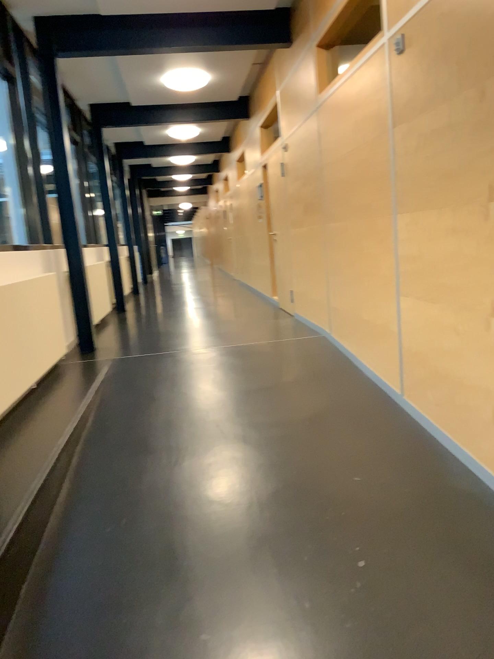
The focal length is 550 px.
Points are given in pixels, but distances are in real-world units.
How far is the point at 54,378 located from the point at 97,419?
0.83 meters

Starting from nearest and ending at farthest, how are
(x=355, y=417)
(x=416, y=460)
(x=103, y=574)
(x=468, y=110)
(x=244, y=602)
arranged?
(x=244, y=602) < (x=103, y=574) < (x=468, y=110) < (x=416, y=460) < (x=355, y=417)

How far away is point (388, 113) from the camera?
3070mm

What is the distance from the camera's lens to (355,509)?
2453mm

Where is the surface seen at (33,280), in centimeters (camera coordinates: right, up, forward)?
(-151, 30, 387)

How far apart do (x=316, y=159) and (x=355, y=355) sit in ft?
5.89

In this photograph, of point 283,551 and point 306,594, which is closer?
point 306,594

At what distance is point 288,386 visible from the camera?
13.5ft

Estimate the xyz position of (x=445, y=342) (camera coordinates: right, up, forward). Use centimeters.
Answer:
(104, -10, 284)

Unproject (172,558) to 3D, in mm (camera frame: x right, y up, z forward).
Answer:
(-297, -955, 2209)

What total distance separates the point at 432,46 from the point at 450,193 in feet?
2.37

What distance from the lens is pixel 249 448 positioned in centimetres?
313

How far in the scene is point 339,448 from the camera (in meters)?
3.05

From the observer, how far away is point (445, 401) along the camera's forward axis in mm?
2893

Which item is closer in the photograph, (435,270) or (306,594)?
(306,594)

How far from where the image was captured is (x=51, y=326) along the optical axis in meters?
4.53

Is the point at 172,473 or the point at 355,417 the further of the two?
the point at 355,417

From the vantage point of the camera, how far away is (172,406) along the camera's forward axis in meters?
3.82

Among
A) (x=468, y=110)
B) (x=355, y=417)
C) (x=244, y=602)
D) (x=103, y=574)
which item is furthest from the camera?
(x=355, y=417)

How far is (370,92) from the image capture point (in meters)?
3.49

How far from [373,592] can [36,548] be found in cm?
137

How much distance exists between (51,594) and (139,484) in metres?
0.79

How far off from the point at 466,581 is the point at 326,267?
10.1 ft
